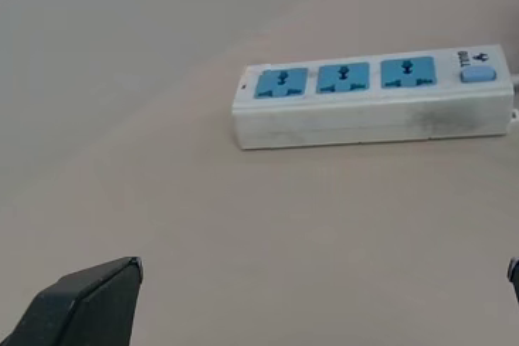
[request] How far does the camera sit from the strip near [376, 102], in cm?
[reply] 34.1 centimeters
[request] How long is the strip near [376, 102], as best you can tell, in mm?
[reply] 170 millimeters
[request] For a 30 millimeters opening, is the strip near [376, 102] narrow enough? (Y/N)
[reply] N
